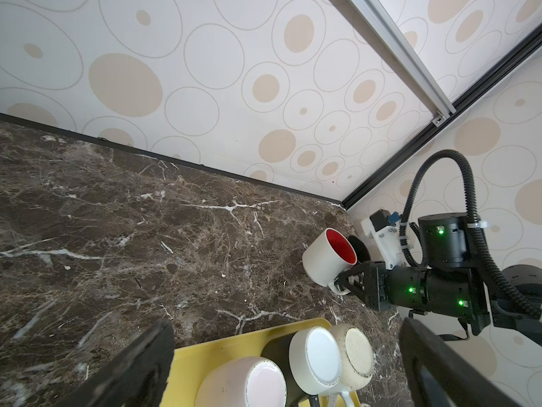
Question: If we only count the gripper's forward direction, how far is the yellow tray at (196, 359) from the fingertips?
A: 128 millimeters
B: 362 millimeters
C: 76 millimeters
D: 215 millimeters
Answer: A

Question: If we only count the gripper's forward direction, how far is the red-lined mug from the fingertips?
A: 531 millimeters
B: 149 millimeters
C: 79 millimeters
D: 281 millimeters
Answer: D

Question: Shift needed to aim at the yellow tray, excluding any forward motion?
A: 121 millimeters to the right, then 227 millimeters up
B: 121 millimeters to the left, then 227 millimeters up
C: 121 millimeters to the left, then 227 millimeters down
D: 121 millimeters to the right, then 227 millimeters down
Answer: C

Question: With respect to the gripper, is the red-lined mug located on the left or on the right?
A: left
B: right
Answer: B

